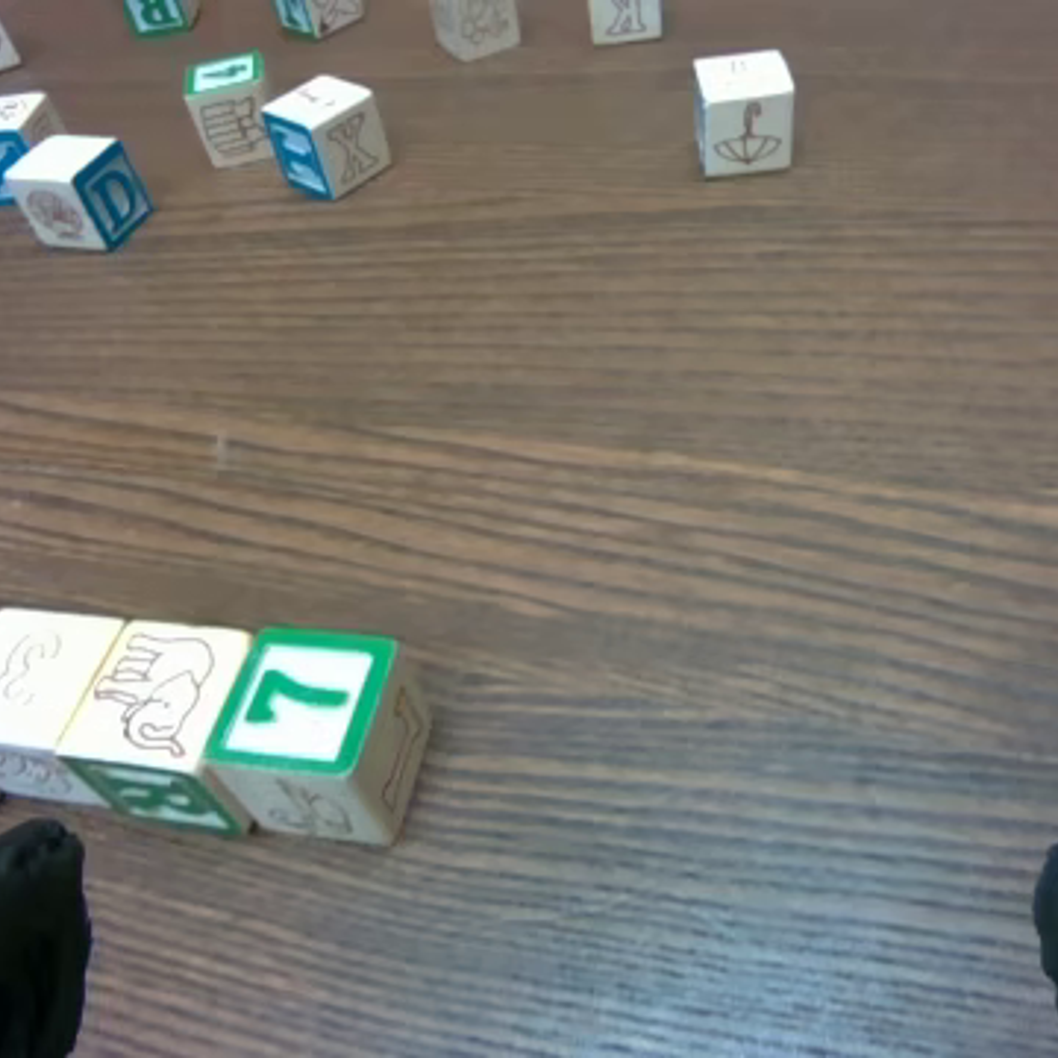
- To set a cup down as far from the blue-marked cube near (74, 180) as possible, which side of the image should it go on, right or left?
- right
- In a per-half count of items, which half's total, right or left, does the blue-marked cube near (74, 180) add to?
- left
